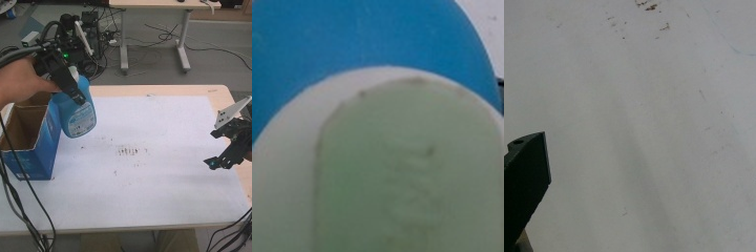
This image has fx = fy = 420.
What's the distance from my viewpoint to point (253, 59)?
a) 83 millimetres b) 50 millimetres
-> a
Along the viewing direction, how far away is point (346, 22)?
a) 82 millimetres b) 43 millimetres c) 23 millimetres d) 12 millimetres
-> a
What's the camera depth reading for point (282, 53)?
a) 80 millimetres b) 342 millimetres c) 166 millimetres
-> a
Camera distance of point (280, 233)?
a) 61 millimetres b) 34 millimetres
-> a
